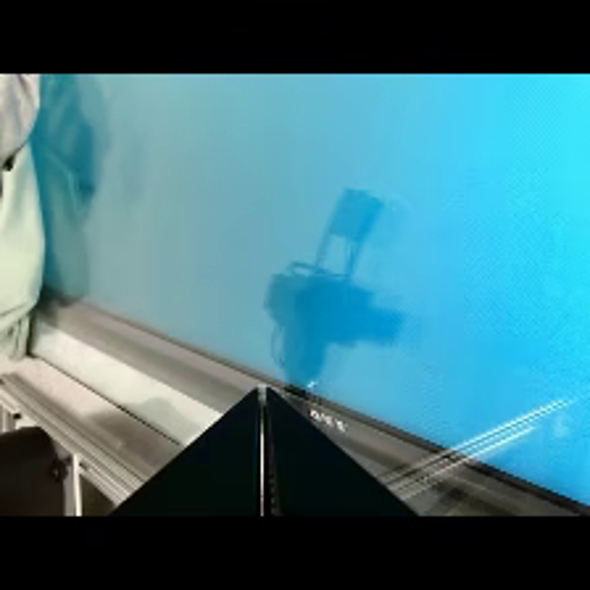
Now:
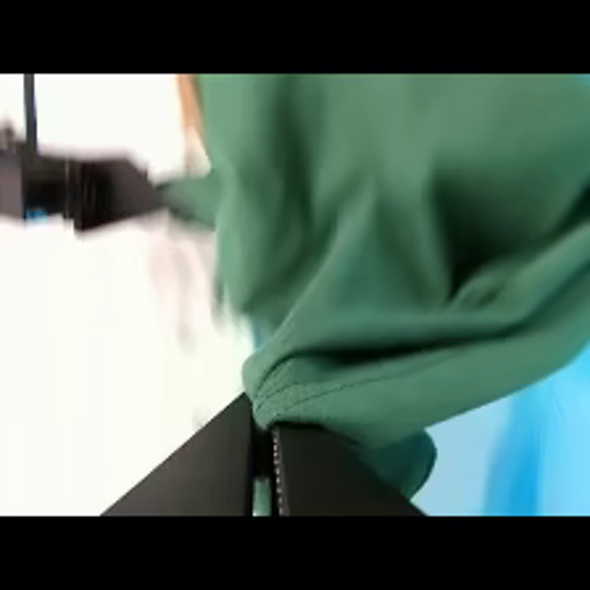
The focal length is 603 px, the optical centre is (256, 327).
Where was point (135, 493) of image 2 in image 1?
on the gripper
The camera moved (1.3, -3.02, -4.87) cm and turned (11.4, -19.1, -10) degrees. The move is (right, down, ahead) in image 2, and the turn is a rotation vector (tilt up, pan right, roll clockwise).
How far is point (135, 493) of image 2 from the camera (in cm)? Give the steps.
Match in image 1: it moves with the camera, so can't triangulate
Depth ≈ 13.0 cm
